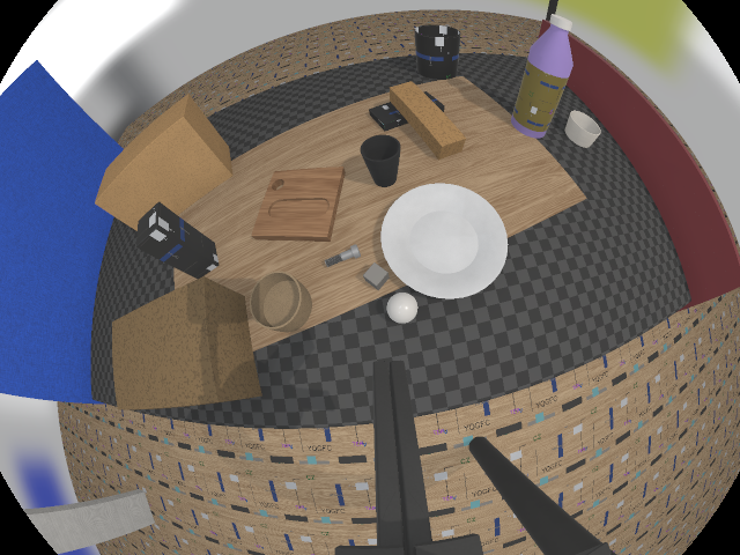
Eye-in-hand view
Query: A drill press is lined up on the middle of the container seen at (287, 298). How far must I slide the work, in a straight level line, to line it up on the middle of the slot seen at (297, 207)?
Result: 128mm.
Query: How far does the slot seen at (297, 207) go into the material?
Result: 5mm.
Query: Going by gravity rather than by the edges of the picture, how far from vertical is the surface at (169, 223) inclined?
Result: 0°.
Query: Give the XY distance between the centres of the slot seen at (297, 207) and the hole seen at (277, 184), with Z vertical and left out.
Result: 61mm.
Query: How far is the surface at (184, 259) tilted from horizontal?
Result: 90°.
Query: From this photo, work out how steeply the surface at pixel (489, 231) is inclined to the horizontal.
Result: 26°.
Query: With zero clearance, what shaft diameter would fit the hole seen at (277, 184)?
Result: 20mm.
